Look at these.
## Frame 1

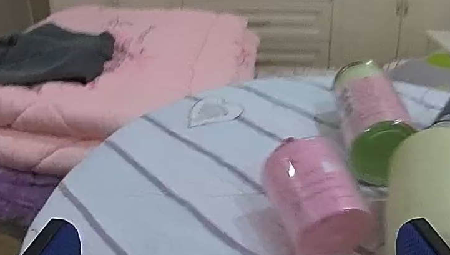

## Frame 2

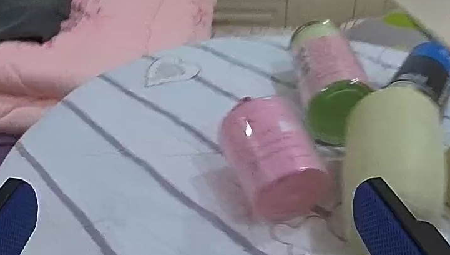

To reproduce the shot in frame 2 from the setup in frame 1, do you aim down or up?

Down.

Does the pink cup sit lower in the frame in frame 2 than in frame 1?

No.

